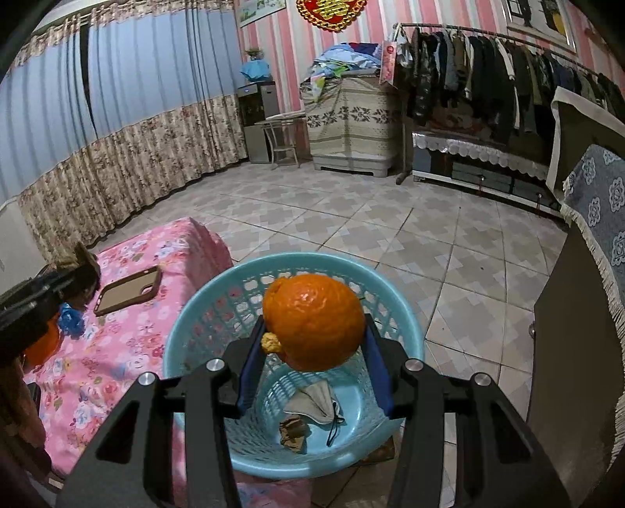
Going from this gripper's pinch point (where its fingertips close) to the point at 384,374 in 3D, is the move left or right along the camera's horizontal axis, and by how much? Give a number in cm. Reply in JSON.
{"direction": "right", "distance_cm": 2.3}

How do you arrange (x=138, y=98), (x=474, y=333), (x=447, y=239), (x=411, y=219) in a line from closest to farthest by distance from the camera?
(x=474, y=333), (x=447, y=239), (x=411, y=219), (x=138, y=98)

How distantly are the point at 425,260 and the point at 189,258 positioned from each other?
952 mm

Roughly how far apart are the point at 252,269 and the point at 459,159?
1806 millimetres

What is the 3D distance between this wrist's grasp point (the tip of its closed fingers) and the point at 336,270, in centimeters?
15.8

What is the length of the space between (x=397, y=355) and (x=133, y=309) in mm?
364

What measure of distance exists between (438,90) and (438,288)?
131.3cm

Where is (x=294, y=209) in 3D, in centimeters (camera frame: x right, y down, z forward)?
(-12.3, -30.8, 154.9)

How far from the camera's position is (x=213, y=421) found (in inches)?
1.88

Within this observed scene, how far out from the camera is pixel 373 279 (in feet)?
0.819

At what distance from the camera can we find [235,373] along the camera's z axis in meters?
0.071

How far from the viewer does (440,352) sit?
645mm

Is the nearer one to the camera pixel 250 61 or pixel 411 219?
pixel 411 219

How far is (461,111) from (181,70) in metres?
2.837

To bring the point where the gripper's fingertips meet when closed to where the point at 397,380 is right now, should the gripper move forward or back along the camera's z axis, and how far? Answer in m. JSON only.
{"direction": "back", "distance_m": 0.062}

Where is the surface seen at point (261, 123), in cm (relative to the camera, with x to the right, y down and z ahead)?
(-56.9, -145.2, 230.8)

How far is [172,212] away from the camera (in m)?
1.888

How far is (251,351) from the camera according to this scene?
0.083 m

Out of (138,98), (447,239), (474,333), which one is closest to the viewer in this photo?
(474,333)

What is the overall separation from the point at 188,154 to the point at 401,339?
113.18 inches

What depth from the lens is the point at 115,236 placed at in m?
1.738

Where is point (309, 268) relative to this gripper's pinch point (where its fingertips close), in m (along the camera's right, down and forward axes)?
(-0.006, -0.022, 0.169)

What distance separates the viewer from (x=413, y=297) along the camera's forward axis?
84.4 centimetres

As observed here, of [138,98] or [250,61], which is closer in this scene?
[138,98]

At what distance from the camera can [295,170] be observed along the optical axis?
229.3 centimetres

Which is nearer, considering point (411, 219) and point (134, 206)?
point (411, 219)

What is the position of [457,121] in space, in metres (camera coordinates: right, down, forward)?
(1.224, -1.149, 1.539)
